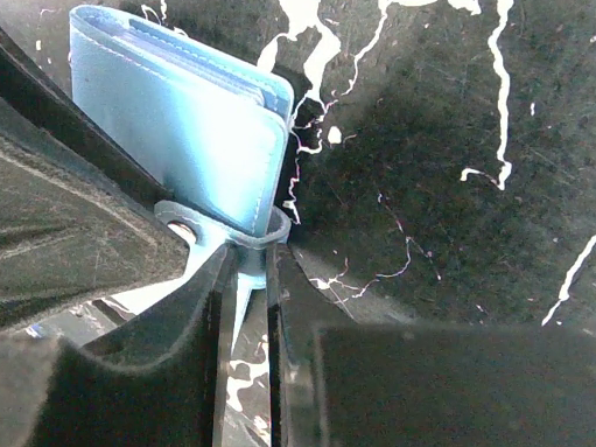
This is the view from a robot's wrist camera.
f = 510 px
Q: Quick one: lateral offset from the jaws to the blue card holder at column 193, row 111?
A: I'd say 14 millimetres to the left.
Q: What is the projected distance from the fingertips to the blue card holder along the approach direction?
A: About 21 millimetres, forward only.
